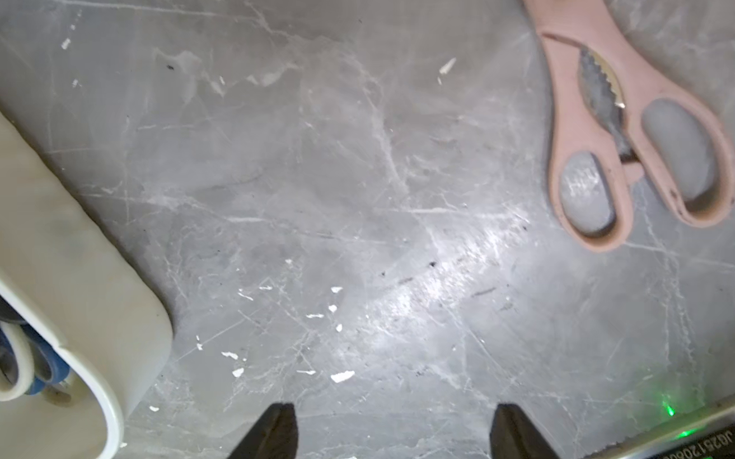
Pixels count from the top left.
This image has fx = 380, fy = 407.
Compared with the spot at x=677, y=108, the spot at x=233, y=368 is farther from the lens by 0.103 m.
Compared with the spot at x=570, y=6, the spot at x=612, y=268 is farther from the lens by 0.046 m.
Compared with the spot at x=136, y=77, the spot at x=243, y=413 is farther from the lens by 0.086 m.
The camera sees the spot at x=164, y=57 at a depth of 0.186 m.
Measured point to point, the spot at x=164, y=57 and the spot at x=612, y=268 are 0.249 m apart.
The vector from the spot at x=677, y=108 to the spot at x=233, y=368 has a length of 0.284 m.
Measured in 3D, the distance from the spot at x=243, y=413 to the spot at x=570, y=6 is 0.299 m.
